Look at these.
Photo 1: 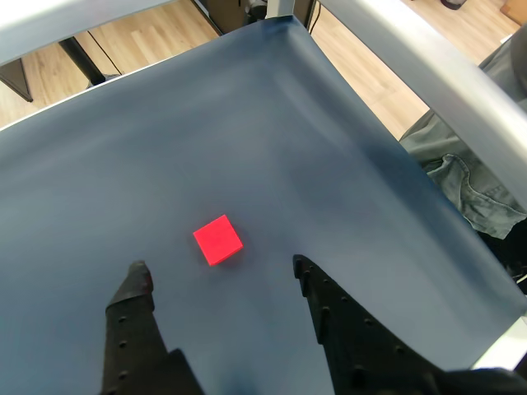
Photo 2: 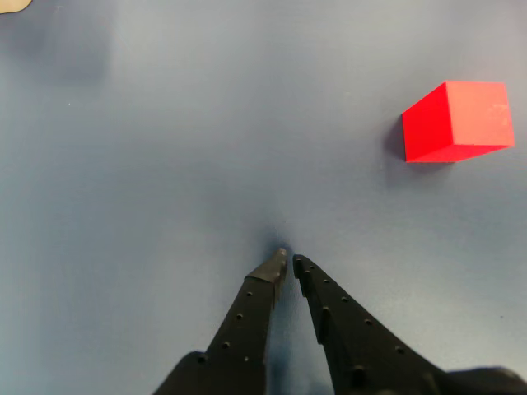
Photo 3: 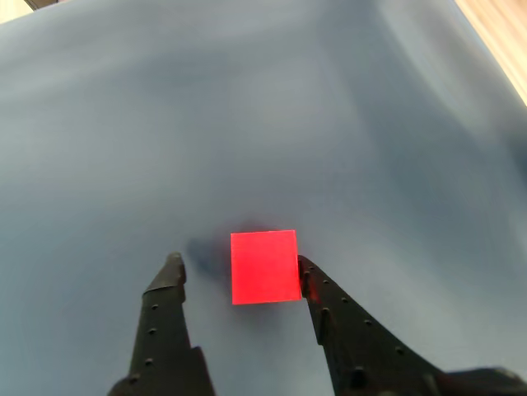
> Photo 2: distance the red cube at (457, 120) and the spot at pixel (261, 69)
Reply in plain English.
The vector from the red cube at (457, 120) to the spot at pixel (261, 69) has a length of 12.7 centimeters.
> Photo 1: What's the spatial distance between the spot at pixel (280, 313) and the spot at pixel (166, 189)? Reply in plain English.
The straight-line distance between the spot at pixel (280, 313) and the spot at pixel (166, 189) is 14.8 centimeters.
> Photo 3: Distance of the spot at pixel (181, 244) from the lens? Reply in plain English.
Seen from the camera, the spot at pixel (181, 244) lies at a depth of 15.1 centimeters.
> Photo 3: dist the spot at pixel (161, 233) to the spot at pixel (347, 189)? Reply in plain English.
The segment joining the spot at pixel (161, 233) and the spot at pixel (347, 189) has a length of 14.8 centimeters.
